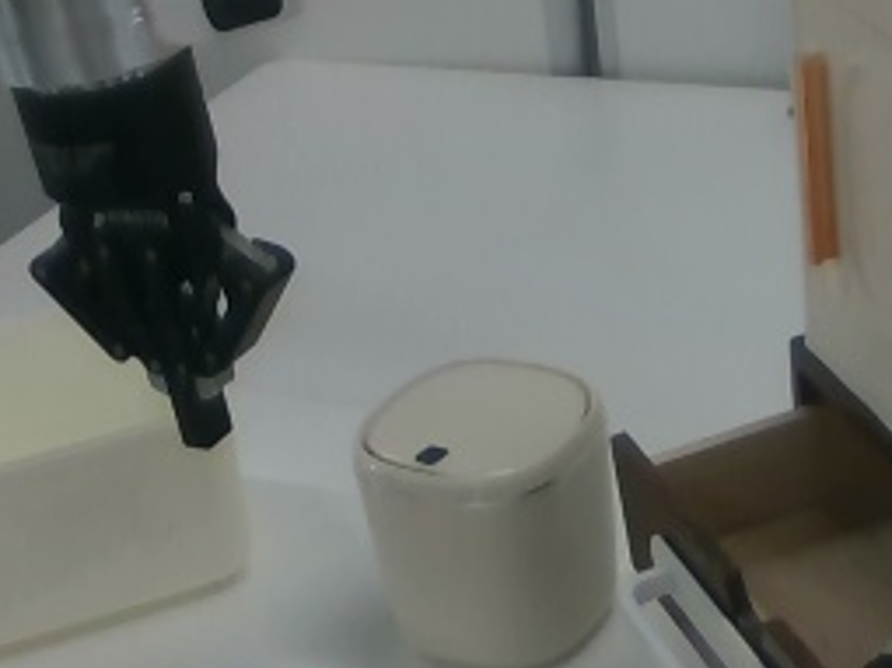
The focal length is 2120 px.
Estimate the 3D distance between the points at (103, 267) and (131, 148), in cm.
7.0
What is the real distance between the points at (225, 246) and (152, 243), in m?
0.031
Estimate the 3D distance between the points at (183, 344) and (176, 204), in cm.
6.7
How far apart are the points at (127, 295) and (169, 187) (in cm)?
6.5
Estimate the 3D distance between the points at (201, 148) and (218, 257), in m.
0.050
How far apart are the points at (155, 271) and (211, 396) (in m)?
0.068
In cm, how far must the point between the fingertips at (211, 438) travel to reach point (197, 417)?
2.2
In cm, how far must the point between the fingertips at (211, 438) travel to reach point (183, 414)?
2.2
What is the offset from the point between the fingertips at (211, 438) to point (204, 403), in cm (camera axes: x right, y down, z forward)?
0.0, -1.4, -2.1
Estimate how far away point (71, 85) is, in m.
0.844
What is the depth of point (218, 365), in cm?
91.5
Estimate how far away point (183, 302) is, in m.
0.908
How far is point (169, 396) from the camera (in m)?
0.941
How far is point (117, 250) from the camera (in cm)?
90.2
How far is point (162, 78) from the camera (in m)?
0.857
